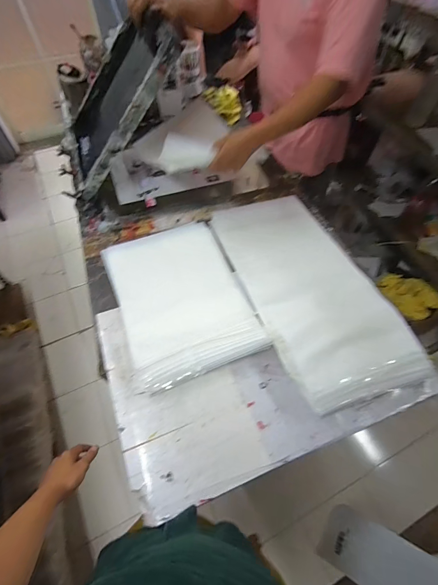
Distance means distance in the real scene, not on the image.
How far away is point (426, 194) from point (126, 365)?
140.1cm

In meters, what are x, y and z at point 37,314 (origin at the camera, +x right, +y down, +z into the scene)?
(-0.967, 0.119, 1.561)

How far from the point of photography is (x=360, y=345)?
0.61 meters

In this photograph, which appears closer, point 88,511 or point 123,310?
point 123,310

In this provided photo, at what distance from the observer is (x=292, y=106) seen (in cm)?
71.6

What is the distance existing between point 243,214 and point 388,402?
623mm

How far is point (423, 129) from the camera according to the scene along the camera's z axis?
1.23 meters

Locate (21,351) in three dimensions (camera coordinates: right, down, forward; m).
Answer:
(-0.935, 0.282, 1.392)

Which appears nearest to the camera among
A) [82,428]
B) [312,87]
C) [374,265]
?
[312,87]

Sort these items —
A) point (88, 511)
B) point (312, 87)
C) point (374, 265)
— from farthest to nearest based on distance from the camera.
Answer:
point (88, 511) → point (374, 265) → point (312, 87)

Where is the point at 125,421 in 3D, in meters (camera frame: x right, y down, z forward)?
(-0.191, 0.265, 0.604)

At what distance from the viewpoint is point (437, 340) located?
142.2 cm

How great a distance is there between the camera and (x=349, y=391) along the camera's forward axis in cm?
60.3

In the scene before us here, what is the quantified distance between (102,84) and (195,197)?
47.9 cm

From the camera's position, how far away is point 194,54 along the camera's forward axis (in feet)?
4.13

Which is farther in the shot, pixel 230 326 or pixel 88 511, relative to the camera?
pixel 88 511

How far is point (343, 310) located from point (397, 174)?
120.9 centimetres

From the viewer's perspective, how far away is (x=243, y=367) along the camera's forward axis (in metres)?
0.66

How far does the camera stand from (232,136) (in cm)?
73.1

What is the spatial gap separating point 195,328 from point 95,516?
3.019 feet

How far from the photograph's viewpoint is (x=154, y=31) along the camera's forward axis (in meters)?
0.74

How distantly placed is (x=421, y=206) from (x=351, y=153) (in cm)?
54.3
